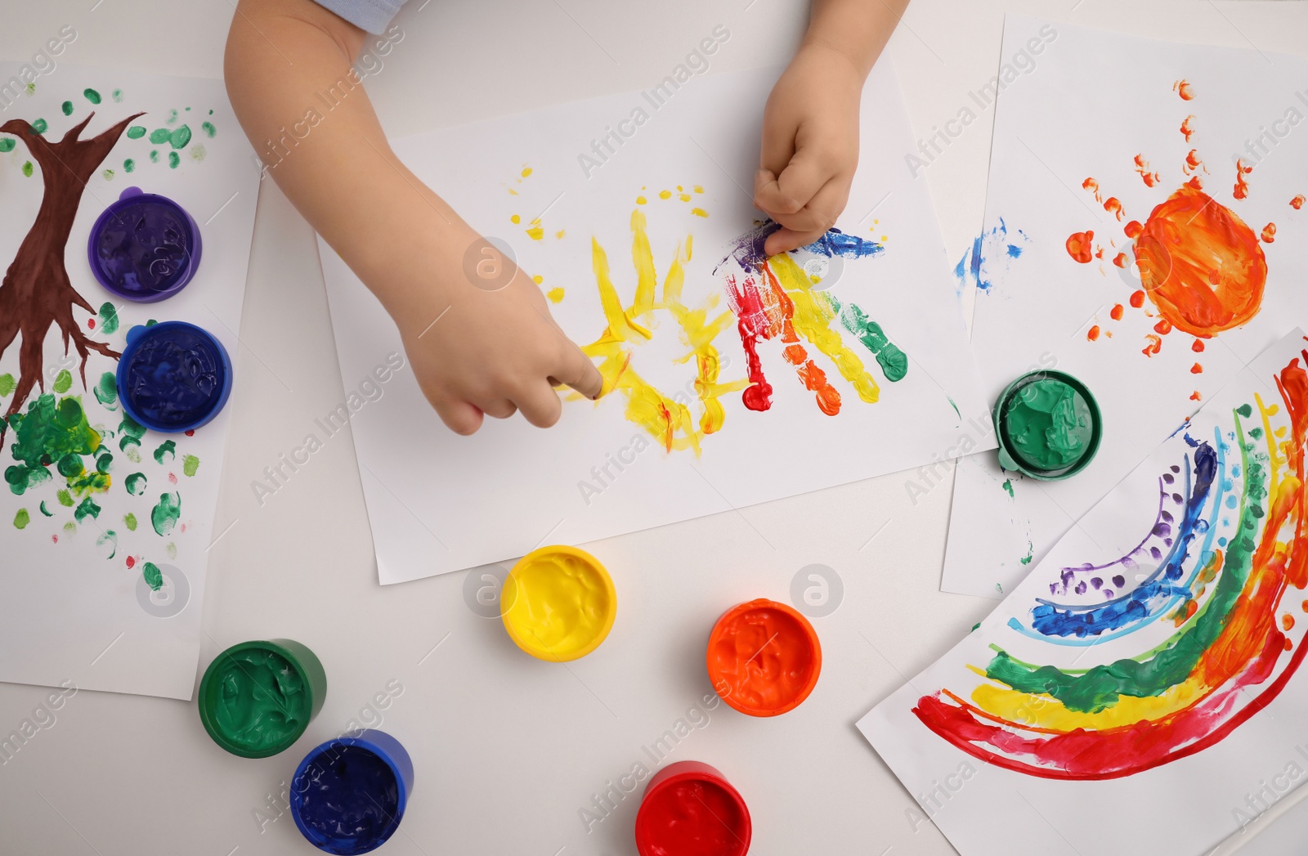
Give the 3D distance separating pixel <1144, 303> and pixel <4, 181>. 48.0 cm.
Give me the range from the camera to pixel <360, 323>. 38.7 cm.
Can you tell how far pixel <1144, 303> is from the camera? 39.0 cm.
Say the depth of the yellow paint jar at <559, 603>. 37.5 cm.
Please compute the straight-line distance between the yellow paint jar at <559, 603> and pixel <587, 324>. 11.3 cm.
what is distance of pixel <587, 324> to the camera 38.1 cm.
